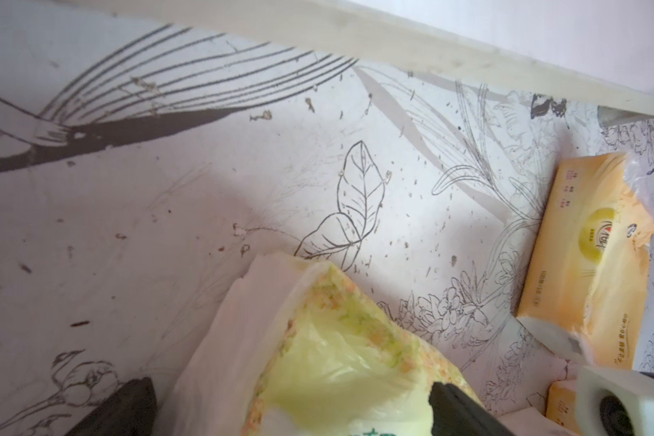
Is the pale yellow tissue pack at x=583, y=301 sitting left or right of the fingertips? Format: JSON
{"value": "right"}

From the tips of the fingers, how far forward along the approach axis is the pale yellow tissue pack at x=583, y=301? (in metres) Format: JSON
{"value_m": 0.081}

